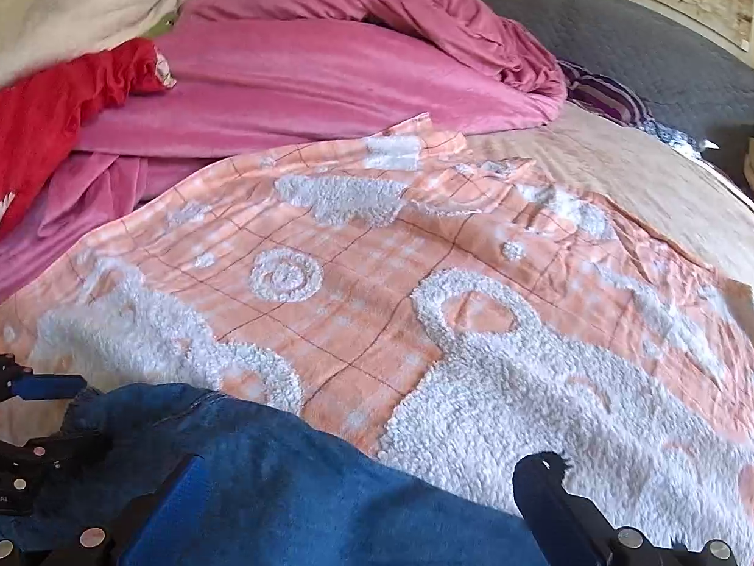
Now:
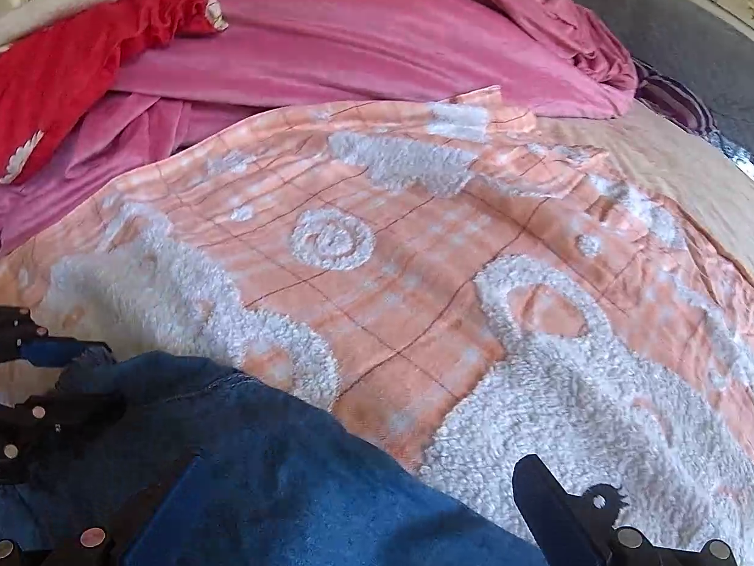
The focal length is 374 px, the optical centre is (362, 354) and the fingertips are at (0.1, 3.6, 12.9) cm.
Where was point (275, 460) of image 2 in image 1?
[257, 456]
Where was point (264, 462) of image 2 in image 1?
[248, 459]
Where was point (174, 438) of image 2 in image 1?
[165, 452]
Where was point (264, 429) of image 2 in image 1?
[245, 432]
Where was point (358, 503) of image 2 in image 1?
[329, 485]
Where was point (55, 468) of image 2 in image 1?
[59, 493]
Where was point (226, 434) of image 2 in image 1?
[212, 439]
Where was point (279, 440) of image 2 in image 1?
[258, 440]
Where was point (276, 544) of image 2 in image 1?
[265, 523]
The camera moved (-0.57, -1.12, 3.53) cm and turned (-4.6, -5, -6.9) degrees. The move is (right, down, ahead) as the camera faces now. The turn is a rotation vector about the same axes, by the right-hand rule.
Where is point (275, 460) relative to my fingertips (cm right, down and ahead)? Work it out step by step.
In image 1: (257, 456)
Lens distortion: small
With the camera's turn undone = (257, 456) rotated by (4.6, 5, 6.9) degrees = (284, 412)
Disparity in y = 412 - 460 = -48 px
Pixels from centre = 412 - 354 = 58 px
Depth = (focal length · move down - pixels from centre · move ahead) / disparity = (374 · (-1.12) - 58 · 3.53) / (-48) = (-418.88 - 204.74) / (-48) = -623.62 / (-48) = 13.0 cm
Right of the camera ≈ -3.2 cm
Down from the camera ≈ 3.9 cm
Offset = (right, down, depth) - fingertips = (-3.2, 3.9, 13.0) - (0.1, 3.6, 12.9) = (-3.3, 0.3, 0.1) cm
Between the fingers? maybe
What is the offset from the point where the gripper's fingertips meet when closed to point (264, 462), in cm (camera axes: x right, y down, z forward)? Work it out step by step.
In image 1: (248, 459)
Lens distortion: small
With the camera's turn undone = (248, 459) rotated by (4.6, 5, 6.9) degrees = (275, 413)
Disparity in y = 413 - 462 = -49 px
Pixels from centre = 413 - 354 = 59 px
Depth = (focal length · move down - pixels from centre · move ahead) / disparity = (374 · (-1.12) - 59 · 3.53) / (-49) = (-418.88 - 208.27) / (-49) = -627.15 / (-49) = 12.8 cm
Right of the camera ≈ -3.5 cm
Down from the camera ≈ 3.9 cm
Offset = (right, down, depth) - fingertips = (-3.5, 3.9, 12.8) - (0.1, 3.6, 12.9) = (-3.6, 0.3, -0.1) cm
Between the fingers? maybe
